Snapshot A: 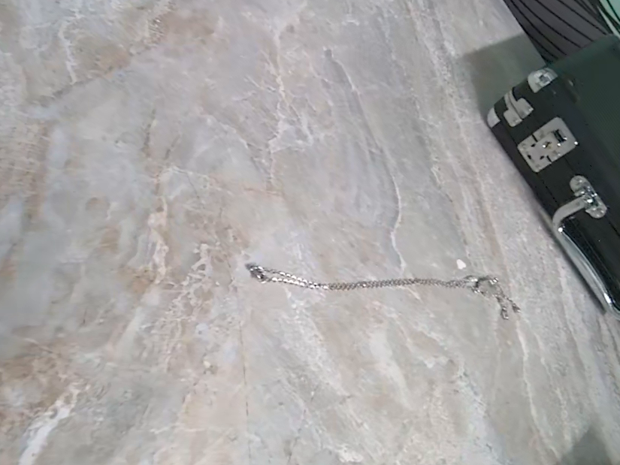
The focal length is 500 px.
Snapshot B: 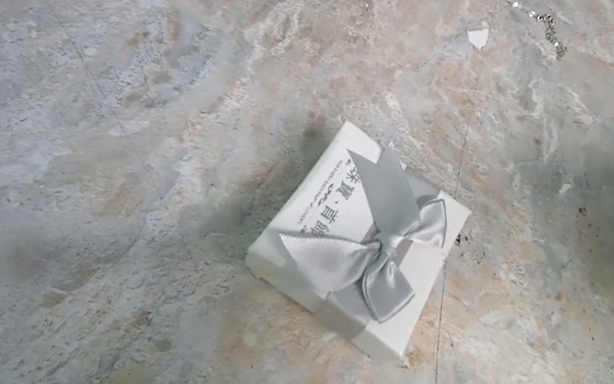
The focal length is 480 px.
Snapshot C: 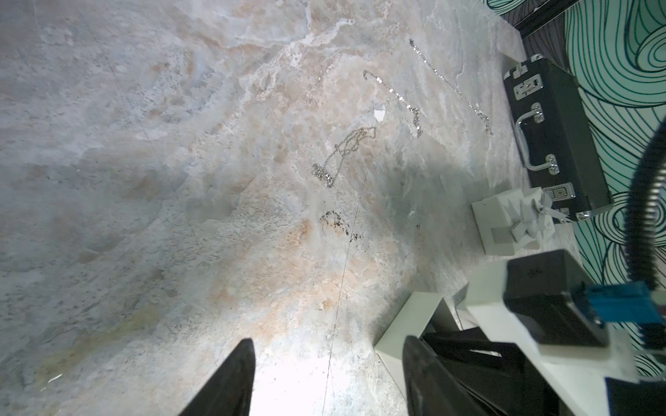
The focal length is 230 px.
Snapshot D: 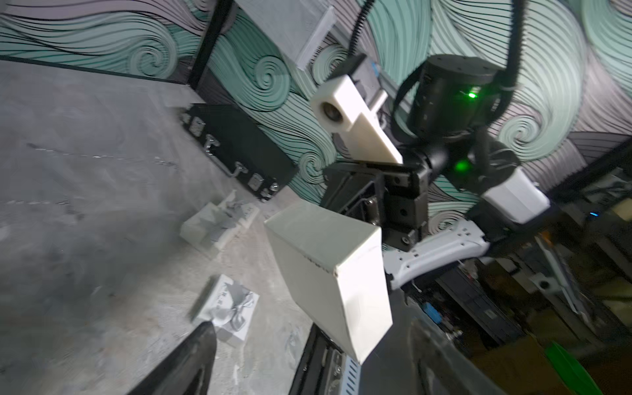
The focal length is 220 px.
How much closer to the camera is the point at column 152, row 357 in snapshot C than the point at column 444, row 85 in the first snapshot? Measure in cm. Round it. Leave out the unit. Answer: 31
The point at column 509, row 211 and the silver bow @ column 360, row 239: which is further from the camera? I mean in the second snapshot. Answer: point at column 509, row 211
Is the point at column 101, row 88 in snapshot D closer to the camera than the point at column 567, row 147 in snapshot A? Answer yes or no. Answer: no
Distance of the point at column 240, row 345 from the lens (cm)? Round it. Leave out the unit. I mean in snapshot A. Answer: 25
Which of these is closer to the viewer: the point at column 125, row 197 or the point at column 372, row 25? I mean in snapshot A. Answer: point at column 125, row 197
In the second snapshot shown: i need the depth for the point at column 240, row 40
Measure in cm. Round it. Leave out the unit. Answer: 28
